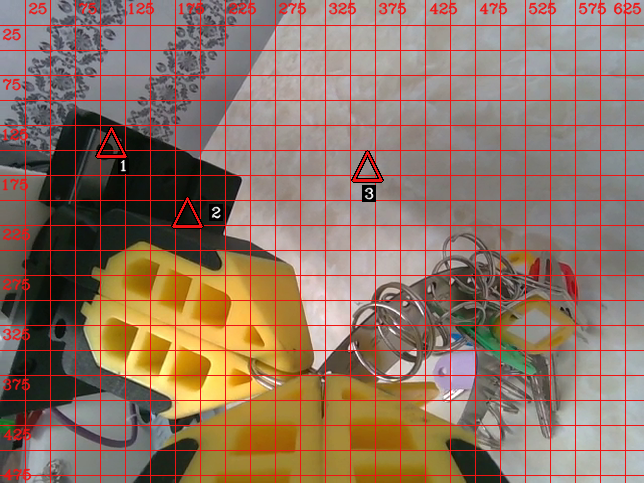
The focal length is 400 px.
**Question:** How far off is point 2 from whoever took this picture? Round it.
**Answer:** Depth: 16 centimetres.

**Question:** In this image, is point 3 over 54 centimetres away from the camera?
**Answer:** No.

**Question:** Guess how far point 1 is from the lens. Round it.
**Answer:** The camera is 13 centimetres from point 1.

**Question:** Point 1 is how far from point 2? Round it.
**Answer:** Approximately 4 centimetres.

